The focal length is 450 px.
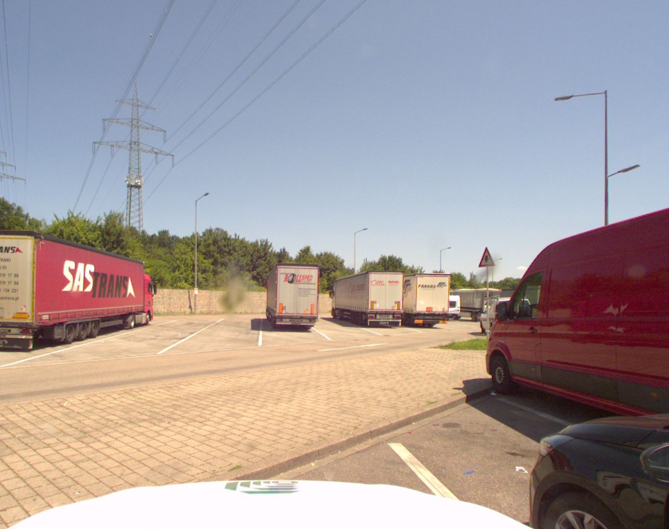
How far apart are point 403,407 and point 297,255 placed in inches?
2603

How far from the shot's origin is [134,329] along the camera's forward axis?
79.7ft

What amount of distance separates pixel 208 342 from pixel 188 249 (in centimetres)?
3473

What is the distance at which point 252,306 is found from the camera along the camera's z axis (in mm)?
53754

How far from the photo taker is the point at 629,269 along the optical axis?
5.70m

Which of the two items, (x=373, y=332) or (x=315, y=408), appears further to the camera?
(x=373, y=332)

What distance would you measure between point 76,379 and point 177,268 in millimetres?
43540

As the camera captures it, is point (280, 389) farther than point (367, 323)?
No

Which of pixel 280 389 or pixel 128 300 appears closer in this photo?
pixel 280 389

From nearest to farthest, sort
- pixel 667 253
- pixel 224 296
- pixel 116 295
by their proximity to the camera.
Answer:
pixel 667 253, pixel 116 295, pixel 224 296

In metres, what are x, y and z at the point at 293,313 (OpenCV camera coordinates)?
(-2.63, 2.85, 26.55)

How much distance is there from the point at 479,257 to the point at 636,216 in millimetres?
12869

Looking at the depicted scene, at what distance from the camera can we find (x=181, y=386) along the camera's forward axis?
24.4ft

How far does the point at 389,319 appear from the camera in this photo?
108ft

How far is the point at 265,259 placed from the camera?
60.7 metres

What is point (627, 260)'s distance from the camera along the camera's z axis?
19.0ft

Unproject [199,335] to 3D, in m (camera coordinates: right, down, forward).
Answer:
(-7.02, 3.54, 22.04)

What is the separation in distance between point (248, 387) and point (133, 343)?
12020 millimetres

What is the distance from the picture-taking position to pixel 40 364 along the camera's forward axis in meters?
11.5

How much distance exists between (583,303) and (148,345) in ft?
49.1

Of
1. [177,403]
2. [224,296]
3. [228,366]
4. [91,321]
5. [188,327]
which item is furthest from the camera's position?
[224,296]

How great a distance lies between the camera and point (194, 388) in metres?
7.39

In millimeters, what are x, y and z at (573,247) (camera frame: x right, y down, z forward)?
(3110, -189, 6836)
